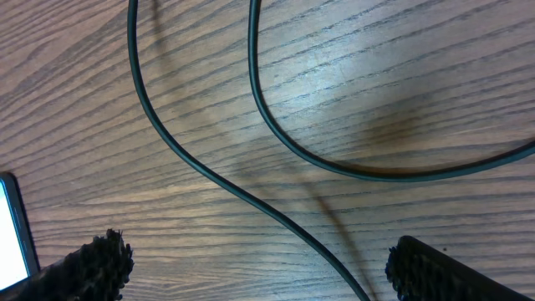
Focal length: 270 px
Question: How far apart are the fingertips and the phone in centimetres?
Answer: 25.8 cm.

